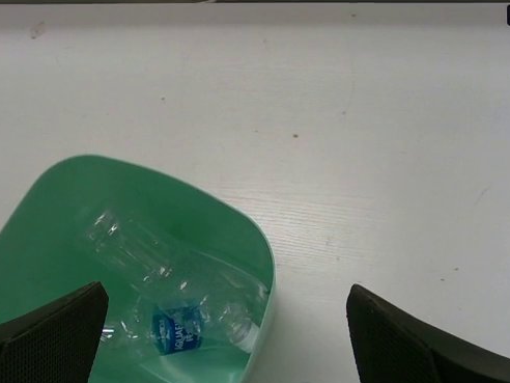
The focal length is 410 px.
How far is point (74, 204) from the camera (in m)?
0.34
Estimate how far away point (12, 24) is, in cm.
67.2
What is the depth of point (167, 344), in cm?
42.8
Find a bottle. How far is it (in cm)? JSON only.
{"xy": [192, 291], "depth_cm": 41.7}
